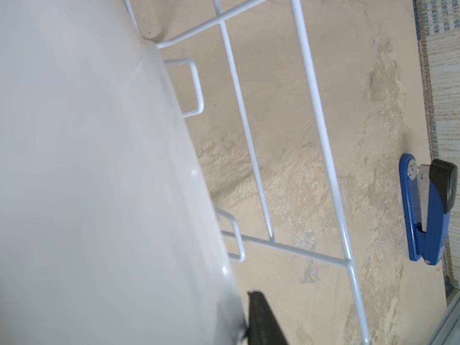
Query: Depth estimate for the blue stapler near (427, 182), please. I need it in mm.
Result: 410
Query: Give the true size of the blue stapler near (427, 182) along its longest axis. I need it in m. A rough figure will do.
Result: 0.14
